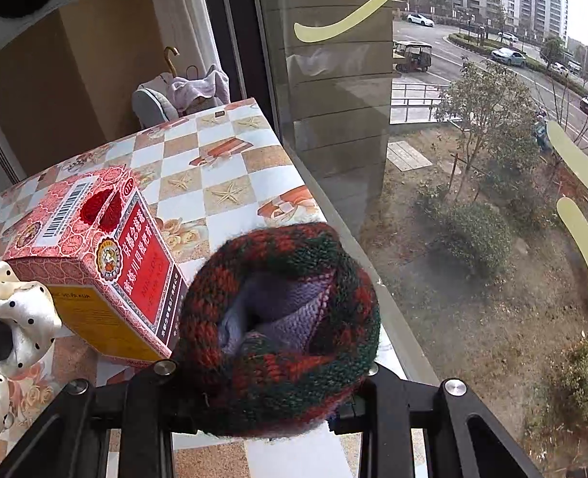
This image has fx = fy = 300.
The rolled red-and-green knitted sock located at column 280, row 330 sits 7.9 centimeters from the camera.
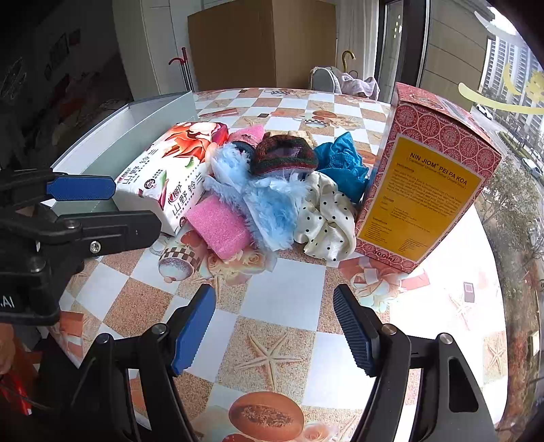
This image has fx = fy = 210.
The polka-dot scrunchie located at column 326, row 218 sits 17.2 centimeters from the camera.
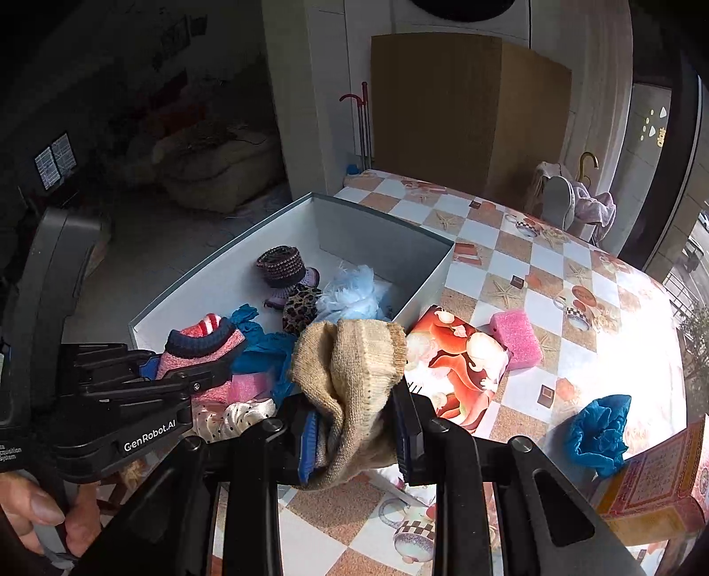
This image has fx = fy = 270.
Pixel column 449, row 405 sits 18.3 centimeters from the camera.
